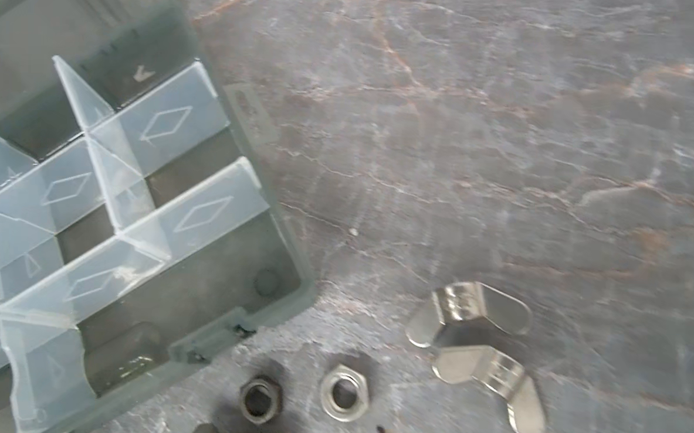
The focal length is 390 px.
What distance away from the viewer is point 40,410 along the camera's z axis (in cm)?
16.5

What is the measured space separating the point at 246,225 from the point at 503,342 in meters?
0.149

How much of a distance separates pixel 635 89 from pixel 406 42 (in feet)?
0.409

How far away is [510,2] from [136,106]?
23.0cm

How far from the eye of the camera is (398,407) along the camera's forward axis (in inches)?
7.85

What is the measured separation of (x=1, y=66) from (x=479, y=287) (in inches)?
15.81

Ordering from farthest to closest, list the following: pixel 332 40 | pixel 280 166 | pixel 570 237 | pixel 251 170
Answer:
1. pixel 332 40
2. pixel 280 166
3. pixel 570 237
4. pixel 251 170

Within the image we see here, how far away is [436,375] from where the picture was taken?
0.203 meters

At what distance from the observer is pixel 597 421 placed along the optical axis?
0.192 meters

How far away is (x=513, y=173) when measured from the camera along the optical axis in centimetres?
23.4

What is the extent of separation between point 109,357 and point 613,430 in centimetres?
25.8

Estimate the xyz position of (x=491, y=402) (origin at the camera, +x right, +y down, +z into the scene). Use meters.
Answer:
(0.067, 0.083, 0.198)

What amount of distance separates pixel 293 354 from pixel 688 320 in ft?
0.601

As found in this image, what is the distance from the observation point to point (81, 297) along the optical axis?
20.2cm

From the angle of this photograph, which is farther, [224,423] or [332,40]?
[332,40]

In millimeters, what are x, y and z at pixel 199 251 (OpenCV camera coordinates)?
(-91, 20, 232)

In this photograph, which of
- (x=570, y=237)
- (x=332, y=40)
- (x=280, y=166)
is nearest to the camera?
(x=570, y=237)

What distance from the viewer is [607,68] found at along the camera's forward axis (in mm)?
249

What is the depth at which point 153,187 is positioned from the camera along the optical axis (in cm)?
24.8

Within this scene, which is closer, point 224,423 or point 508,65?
point 224,423

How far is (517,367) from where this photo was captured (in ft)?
0.613

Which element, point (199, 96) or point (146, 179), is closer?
point (199, 96)

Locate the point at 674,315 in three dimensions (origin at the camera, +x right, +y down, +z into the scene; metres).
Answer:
(0.146, 0.043, 0.205)
